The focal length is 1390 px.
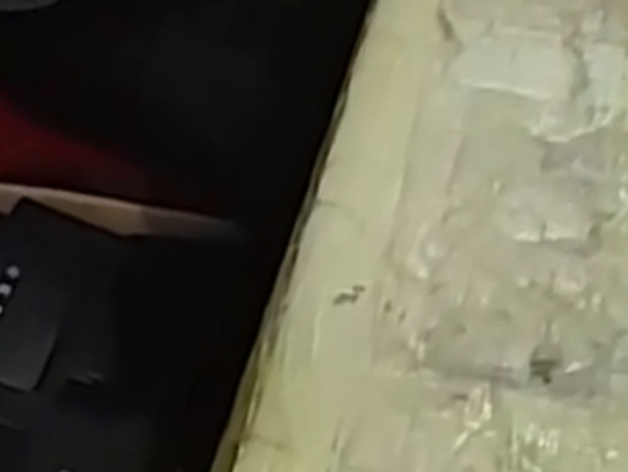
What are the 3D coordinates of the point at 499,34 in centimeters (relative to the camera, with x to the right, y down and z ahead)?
(7.4, -8.1, 55.5)

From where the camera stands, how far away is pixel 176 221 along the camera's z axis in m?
0.976

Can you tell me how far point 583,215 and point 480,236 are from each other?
1.60 inches

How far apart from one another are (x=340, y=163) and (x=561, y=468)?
14.0cm

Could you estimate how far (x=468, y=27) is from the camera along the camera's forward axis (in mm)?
556

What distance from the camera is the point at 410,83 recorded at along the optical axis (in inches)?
20.75

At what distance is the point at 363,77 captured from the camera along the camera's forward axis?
20.97 inches

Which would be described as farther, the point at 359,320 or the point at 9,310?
the point at 9,310

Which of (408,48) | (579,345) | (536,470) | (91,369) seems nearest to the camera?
(536,470)

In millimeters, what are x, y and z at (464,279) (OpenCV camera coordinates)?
(49, 14, 452)

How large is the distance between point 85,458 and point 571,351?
447 mm

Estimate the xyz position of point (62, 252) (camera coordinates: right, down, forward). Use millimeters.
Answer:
(-168, 11, 949)

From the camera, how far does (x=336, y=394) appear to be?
41.7 centimetres

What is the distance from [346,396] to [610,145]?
0.162 m

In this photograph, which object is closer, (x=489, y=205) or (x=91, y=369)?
(x=489, y=205)

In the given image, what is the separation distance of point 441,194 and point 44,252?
0.525 metres

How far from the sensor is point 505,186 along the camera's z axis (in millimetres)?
488

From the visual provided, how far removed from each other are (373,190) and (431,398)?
8.7cm

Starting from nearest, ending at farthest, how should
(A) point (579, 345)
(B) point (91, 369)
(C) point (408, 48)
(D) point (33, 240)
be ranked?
(A) point (579, 345), (C) point (408, 48), (B) point (91, 369), (D) point (33, 240)

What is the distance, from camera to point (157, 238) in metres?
0.959

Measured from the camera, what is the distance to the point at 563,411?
41.7 cm

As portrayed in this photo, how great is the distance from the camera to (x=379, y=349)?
43.0 cm
